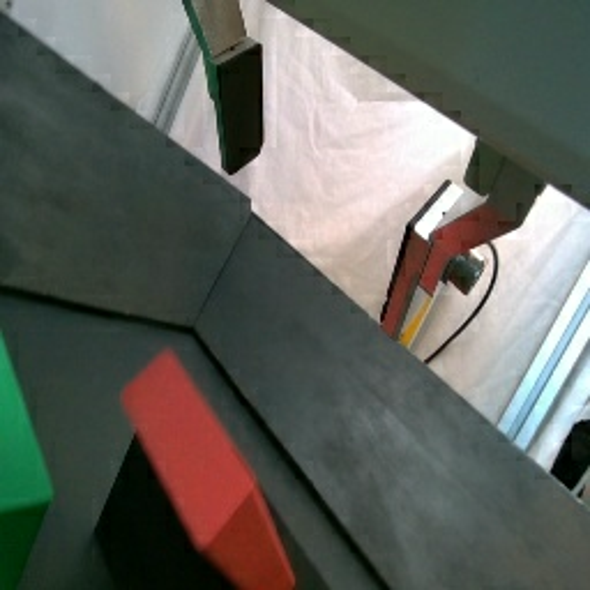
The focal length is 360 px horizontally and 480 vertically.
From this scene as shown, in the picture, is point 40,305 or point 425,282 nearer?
point 425,282

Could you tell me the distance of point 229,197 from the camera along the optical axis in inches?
24.12

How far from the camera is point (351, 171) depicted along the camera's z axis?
68.7 centimetres

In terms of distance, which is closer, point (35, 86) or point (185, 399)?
point (185, 399)

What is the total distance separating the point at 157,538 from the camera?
0.618 feet

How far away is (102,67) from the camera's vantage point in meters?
0.897

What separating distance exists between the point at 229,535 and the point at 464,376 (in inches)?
19.47

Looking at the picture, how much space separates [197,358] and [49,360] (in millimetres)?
190

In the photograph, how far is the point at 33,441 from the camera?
0.559ft

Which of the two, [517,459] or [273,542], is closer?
[273,542]

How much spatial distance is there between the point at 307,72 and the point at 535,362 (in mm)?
619

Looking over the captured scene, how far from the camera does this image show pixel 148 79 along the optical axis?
0.970 m

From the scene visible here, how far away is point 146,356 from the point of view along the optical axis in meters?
0.400

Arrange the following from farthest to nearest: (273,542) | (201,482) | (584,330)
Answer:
(584,330) → (273,542) → (201,482)

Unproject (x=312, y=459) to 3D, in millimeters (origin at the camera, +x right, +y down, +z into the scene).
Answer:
(27, 136, 402)

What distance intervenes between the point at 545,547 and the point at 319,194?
52.5 cm

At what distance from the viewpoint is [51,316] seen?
34.7 cm

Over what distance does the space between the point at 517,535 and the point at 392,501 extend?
0.123 m

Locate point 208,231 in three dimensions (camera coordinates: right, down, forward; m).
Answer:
(-0.123, -0.077, 0.559)

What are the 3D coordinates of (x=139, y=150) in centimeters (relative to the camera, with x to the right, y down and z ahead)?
(-19.3, -14.3, 46.7)

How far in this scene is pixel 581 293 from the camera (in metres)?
0.465

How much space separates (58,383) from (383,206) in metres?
0.524

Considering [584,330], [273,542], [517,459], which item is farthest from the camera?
[584,330]
